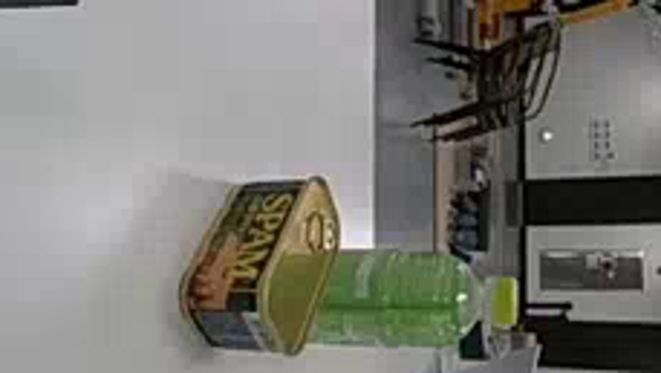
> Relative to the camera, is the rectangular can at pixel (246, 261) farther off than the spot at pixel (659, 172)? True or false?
false
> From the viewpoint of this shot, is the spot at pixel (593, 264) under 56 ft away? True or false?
true
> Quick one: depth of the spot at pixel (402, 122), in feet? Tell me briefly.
It's roughly 12.6 ft from the lens.
